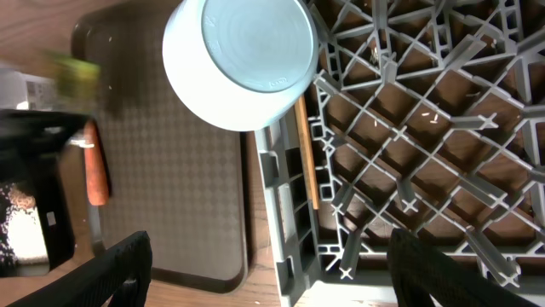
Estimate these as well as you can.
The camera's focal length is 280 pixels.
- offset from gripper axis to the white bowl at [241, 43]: left: 1.9 centimeters, up: 6.1 centimeters
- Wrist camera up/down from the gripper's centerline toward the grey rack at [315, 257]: down
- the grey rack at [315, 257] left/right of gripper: right
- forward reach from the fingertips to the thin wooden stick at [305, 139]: 19.9 centimeters
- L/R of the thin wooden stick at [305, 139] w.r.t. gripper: right
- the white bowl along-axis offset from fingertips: 12.0 centimeters
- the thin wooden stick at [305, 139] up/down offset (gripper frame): down: 3.8 centimeters
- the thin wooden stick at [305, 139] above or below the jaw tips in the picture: above
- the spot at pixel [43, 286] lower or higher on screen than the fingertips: lower
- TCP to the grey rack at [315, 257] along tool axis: 15.8 centimeters
